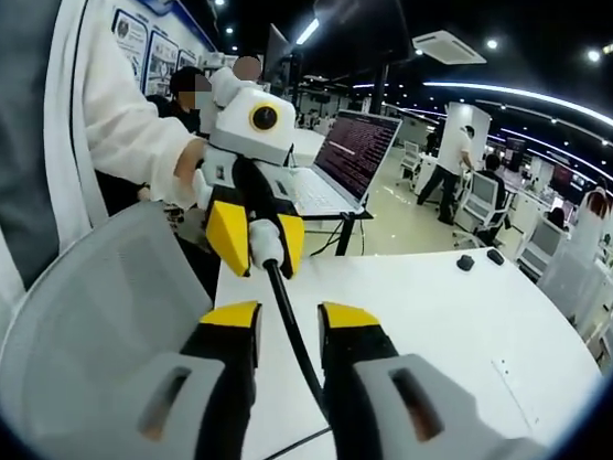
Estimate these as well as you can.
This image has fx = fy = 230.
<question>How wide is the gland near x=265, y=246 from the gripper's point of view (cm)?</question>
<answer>Close to 1.9 centimeters.</answer>
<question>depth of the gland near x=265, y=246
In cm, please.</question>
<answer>It's 13.9 centimeters away.</answer>
